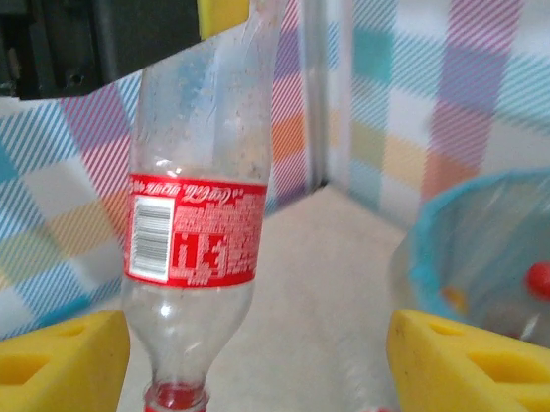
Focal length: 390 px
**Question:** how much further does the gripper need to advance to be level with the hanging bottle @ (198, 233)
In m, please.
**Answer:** 0.063 m forward.

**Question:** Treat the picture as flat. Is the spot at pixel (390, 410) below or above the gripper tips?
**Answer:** In the picture, the spot at pixel (390, 410) is below the gripper tips.

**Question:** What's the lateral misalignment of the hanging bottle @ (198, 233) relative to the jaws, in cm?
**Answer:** Approximately 2.3 cm to the left.

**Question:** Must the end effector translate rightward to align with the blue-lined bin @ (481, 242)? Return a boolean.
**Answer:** True

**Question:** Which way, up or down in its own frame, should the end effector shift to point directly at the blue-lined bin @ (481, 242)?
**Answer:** Shift down.

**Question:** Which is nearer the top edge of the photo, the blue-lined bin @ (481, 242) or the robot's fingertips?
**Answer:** The blue-lined bin @ (481, 242) is closer to the top edge than the robot's fingertips.

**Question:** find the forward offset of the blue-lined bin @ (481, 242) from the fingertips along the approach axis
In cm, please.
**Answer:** The blue-lined bin @ (481, 242): 25.9 cm.

